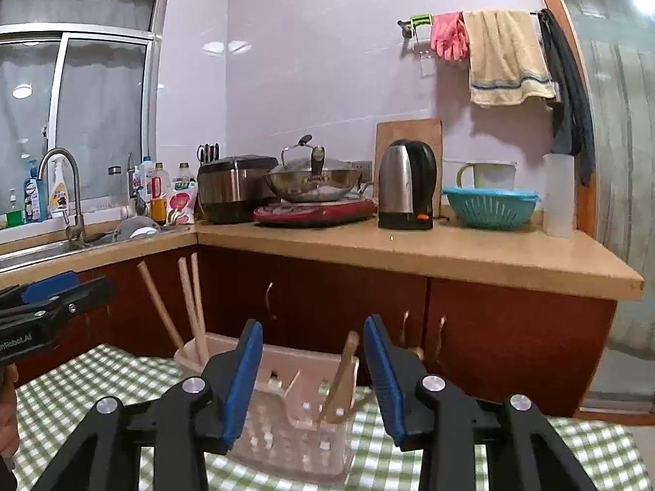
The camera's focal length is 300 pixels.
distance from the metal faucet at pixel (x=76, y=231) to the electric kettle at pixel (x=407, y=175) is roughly 1182 millimeters
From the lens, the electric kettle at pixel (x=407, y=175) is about 706 millimeters away.
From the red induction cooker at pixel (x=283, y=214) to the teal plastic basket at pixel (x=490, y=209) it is 557 millimeters.
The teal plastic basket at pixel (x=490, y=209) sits 663 millimeters from the camera.
